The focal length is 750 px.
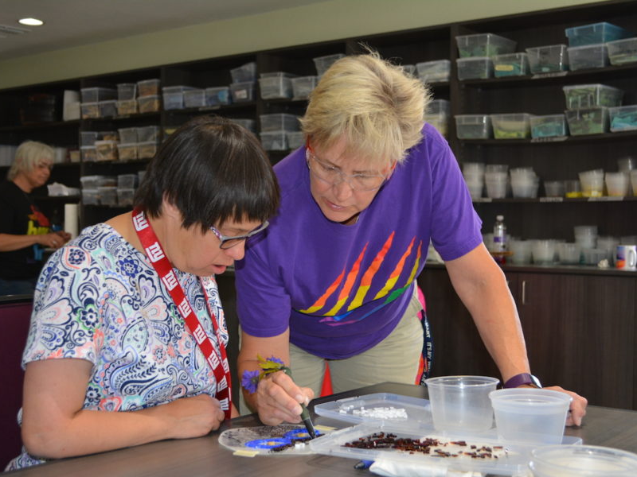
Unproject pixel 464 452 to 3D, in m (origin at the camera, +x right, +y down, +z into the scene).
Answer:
(0.24, 0.36, 1.25)

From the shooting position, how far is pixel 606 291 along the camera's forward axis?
3.87 meters

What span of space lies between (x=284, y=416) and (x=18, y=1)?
5242 mm

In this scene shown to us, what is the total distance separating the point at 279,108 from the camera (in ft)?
18.6

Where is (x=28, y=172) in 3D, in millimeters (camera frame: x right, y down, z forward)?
(-2025, -458, 5265)

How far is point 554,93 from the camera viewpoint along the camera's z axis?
460 cm

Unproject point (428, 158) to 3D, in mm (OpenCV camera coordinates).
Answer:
(268, -195, 1832)

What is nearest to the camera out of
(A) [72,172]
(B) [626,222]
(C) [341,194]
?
(C) [341,194]

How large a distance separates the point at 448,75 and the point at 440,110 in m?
0.22

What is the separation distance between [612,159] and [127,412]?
3.72 m

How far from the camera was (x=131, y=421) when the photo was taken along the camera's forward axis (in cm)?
136

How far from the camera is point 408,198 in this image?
186 cm

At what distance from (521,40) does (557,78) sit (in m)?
0.46

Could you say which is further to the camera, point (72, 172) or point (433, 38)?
point (72, 172)

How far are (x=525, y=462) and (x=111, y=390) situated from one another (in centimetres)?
77

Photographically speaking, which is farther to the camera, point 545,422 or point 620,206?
point 620,206

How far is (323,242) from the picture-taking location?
180 cm

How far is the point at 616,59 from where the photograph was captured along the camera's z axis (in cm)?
405

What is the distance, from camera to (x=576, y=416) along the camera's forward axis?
1467 millimetres

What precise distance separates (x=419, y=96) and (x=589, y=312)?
8.72 feet

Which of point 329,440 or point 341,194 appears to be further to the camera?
point 341,194

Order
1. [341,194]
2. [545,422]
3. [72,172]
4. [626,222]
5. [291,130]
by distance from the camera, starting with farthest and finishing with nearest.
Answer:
[72,172] > [291,130] > [626,222] > [341,194] > [545,422]

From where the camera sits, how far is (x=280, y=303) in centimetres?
174
